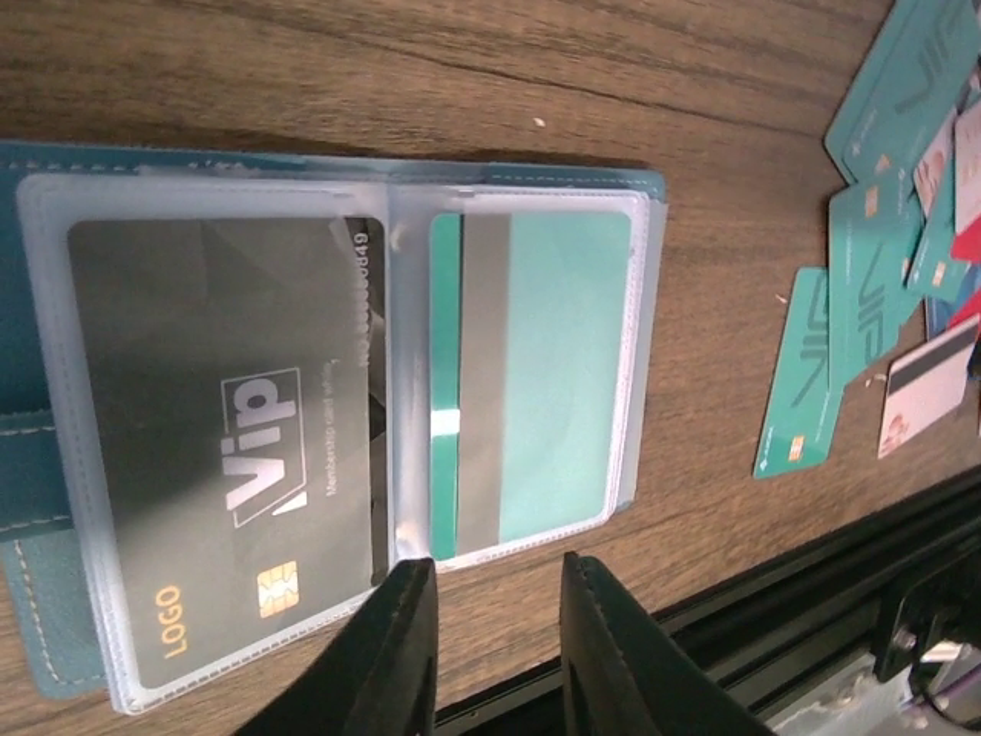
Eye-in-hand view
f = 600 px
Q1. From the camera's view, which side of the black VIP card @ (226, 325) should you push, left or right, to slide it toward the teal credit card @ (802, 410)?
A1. left

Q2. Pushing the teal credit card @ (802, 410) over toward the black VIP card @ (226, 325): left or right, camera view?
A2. left

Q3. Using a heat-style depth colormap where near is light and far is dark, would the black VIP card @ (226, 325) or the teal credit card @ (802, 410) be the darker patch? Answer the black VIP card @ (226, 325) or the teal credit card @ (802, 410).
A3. the teal credit card

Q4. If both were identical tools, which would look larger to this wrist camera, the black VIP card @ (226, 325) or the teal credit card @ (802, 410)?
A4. the black VIP card

